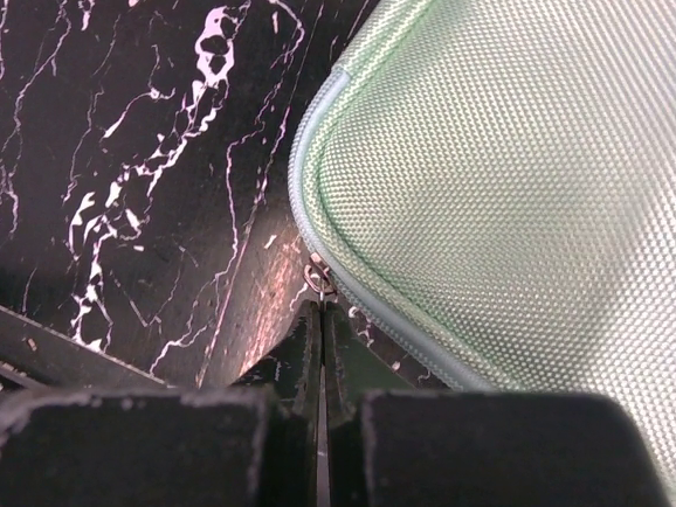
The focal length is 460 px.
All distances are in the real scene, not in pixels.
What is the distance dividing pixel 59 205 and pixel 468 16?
24.3 cm

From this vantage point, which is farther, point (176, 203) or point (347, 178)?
point (176, 203)

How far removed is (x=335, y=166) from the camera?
0.463 ft

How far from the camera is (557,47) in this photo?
13.3 centimetres

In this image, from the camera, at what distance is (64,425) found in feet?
0.11

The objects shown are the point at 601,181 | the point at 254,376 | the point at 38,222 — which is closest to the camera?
the point at 254,376

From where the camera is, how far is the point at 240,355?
0.23 meters

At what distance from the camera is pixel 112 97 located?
10.20 inches

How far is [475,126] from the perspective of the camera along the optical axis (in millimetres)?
136

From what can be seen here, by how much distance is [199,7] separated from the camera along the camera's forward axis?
9.79 inches

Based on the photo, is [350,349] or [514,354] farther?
[514,354]

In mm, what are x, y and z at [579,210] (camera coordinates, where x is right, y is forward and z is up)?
(69, 131, 12)

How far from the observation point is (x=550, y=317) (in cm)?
13.1

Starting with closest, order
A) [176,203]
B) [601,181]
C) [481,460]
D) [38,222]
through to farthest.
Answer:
[481,460]
[601,181]
[176,203]
[38,222]

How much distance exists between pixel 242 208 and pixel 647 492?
221 millimetres

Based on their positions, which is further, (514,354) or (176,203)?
(176,203)

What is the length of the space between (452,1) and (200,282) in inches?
6.83

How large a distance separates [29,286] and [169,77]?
0.488 ft

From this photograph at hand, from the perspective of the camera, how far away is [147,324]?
0.25 metres

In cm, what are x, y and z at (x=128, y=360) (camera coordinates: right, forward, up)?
(-11.6, 24.9, -5.9)

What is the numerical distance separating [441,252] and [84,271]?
213mm

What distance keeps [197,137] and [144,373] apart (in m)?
0.13

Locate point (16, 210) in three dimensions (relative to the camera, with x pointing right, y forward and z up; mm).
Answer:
(-195, 272, 26)
